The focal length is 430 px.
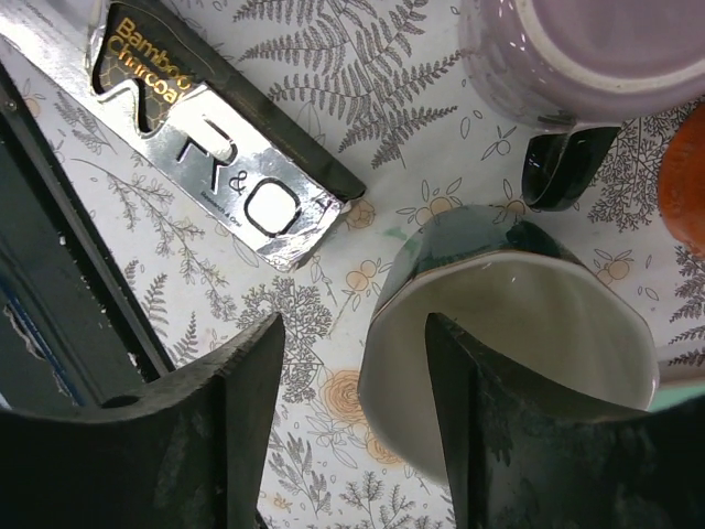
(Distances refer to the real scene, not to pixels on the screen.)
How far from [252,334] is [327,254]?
124mm

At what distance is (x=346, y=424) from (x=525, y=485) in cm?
22.5

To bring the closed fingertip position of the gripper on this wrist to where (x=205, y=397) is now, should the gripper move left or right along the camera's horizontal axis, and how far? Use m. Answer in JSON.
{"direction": "left", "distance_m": 0.026}

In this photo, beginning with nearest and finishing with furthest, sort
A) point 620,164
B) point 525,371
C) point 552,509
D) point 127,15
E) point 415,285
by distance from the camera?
point 552,509 → point 525,371 → point 415,285 → point 127,15 → point 620,164

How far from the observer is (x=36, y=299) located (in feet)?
0.935

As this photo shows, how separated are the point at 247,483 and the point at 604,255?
198mm

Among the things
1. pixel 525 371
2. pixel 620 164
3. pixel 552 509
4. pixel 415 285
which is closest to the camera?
pixel 552 509

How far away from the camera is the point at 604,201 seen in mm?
209

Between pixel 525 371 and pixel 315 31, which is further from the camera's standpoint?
pixel 315 31

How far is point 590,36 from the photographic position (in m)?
0.117

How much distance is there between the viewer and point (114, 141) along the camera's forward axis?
0.791 ft

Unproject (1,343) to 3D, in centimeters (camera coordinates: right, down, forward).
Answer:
(-24.8, 5.2, 29.8)

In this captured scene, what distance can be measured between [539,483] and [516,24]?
11.5 cm

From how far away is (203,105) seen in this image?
0.608 ft

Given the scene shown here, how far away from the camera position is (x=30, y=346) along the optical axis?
0.295 m

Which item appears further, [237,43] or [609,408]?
[237,43]

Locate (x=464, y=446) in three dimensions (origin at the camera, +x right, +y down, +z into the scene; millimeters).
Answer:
(25, 41, 99)

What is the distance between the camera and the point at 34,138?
0.249 m

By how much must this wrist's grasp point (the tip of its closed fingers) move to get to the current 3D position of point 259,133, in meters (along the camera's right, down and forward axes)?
(-0.040, -0.078, 0.036)

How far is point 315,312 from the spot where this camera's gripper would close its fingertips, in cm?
10.8

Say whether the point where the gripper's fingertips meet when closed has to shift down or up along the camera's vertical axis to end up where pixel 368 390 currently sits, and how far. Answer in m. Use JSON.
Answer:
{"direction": "down", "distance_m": 0.018}

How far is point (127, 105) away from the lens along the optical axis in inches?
7.51

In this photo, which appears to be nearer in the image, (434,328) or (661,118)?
(434,328)

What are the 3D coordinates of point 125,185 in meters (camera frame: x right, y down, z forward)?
(-0.135, -0.048, 0.249)

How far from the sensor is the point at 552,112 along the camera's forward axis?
139 mm

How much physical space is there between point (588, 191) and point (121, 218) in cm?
25.8

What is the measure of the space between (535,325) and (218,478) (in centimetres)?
13.7
